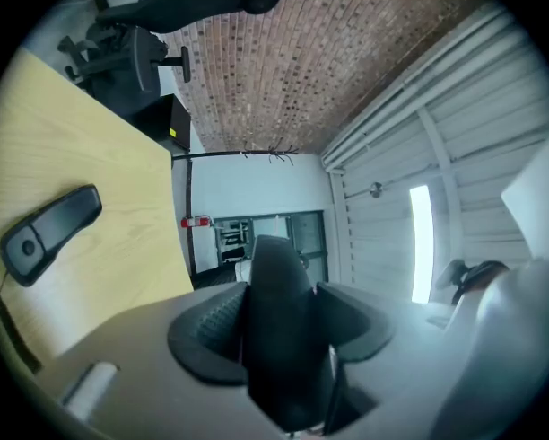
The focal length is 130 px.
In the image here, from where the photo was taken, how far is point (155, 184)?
350mm

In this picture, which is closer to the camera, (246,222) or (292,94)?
(292,94)

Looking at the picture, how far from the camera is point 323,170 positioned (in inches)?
99.49

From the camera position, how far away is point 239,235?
245.5 centimetres

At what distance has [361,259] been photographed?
6.720 ft

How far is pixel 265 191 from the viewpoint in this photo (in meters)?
2.312

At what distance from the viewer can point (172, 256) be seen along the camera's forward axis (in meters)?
0.425

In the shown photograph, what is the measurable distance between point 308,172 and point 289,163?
40.1 centimetres

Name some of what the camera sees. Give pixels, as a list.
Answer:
- handset (278,307)

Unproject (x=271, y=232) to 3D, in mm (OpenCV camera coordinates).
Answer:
(-60, 229, 2546)

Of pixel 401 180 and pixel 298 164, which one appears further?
pixel 298 164

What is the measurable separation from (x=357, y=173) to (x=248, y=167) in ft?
6.236

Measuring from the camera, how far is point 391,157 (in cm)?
133.0

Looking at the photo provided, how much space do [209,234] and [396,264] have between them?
9.531ft

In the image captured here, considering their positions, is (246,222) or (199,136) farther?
(246,222)

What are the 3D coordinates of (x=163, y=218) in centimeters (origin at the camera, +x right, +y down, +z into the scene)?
(-38.3, -0.4, 39.6)

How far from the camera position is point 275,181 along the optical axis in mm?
2348

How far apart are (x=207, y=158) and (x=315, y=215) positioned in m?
2.353
